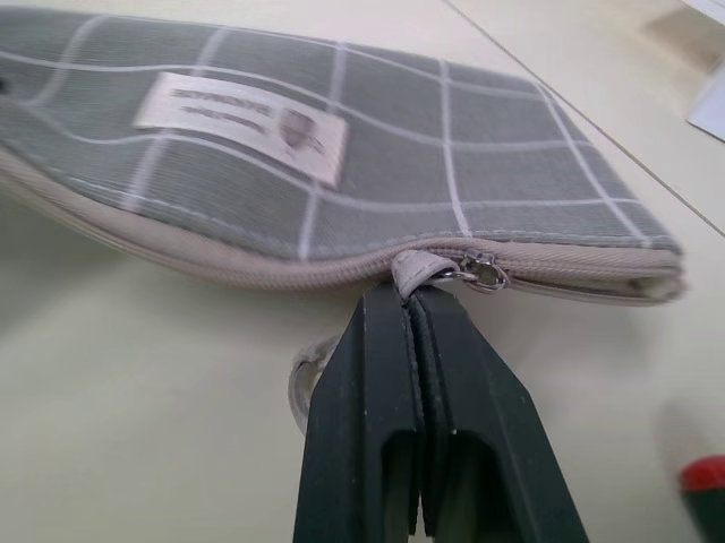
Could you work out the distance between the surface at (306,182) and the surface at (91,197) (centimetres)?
4.8 centimetres
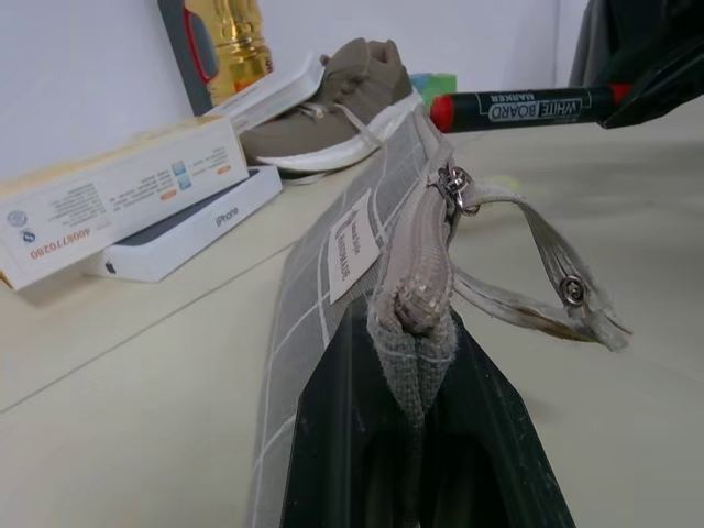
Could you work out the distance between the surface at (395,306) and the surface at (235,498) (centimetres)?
11.8 centimetres
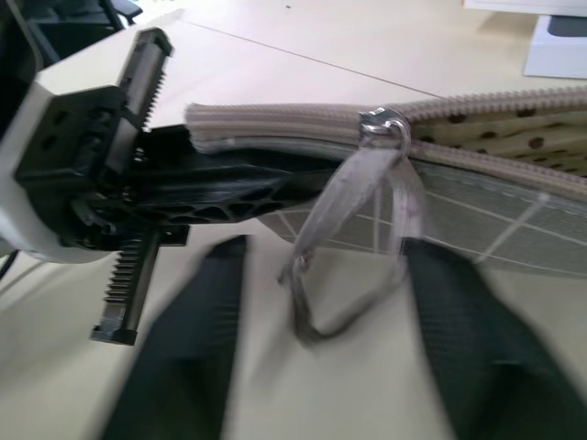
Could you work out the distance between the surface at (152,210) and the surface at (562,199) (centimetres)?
12.1 centimetres
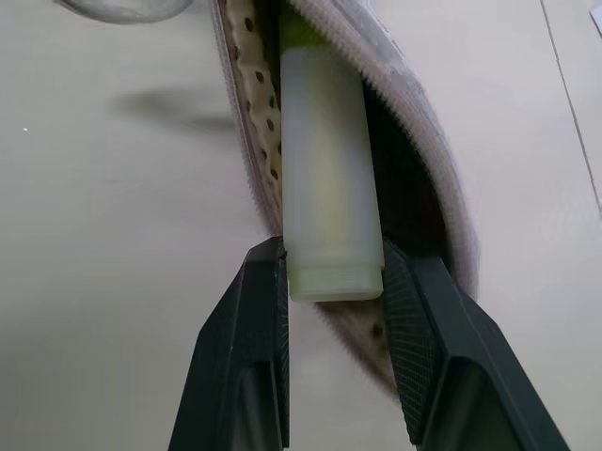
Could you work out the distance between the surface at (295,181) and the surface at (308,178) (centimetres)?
0.3 centimetres
